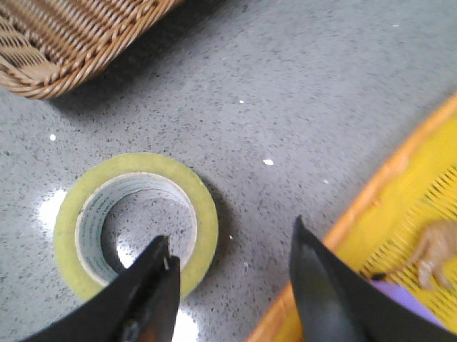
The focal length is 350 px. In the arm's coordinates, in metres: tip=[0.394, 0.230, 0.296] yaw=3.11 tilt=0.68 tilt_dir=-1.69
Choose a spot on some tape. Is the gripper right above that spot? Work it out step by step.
Tape: at (124, 174)
Where the gripper would land: (218, 272)
Error right in the image ≈ -0.068 m
Error up in the image ≈ 0.066 m
Image right, in the arm's axes = (cos(yaw), sin(yaw)) = (cos(3.11), sin(3.11)) = (-1.000, 0.032)
Image up, in the arm's axes = (-sin(yaw), cos(yaw)) = (-0.032, -1.000)
Move = error right × image right + error up × image up = -0.068 × (-1.000, 0.032) + 0.066 × (-0.032, -1.000) = (0.066, -0.068) m
New position = tip + move = (0.394, 0.230) + (0.066, -0.068) = (0.460, 0.162) m
Length of the move = √(0.066² + (-0.068)²) = 0.095 m
Lined up (within 0.02 m)? 0.095 ≥ 0.02, so no
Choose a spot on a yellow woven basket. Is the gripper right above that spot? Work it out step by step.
Yellow woven basket: at (58, 43)
Where the gripper would land: (218, 272)
Error right in the image ≈ -0.138 m
Error up in the image ≈ 0.191 m
Image right, in the arm's axes = (cos(yaw), sin(yaw)) = (cos(3.11), sin(3.11)) = (-1.000, 0.032)
Image up, in the arm's axes = (-sin(yaw), cos(yaw)) = (-0.032, -1.000)
Move = error right × image right + error up × image up = -0.138 × (-1.000, 0.032) + 0.191 × (-0.032, -1.000) = (0.132, -0.195) m
New position = tip + move = (0.394, 0.230) + (0.132, -0.195) = (0.526, 0.035) m
Length of the move = √(0.132² + (-0.195)²) = 0.235 m
Lined up (within 0.02 m)? 0.235 ≥ 0.02, so no
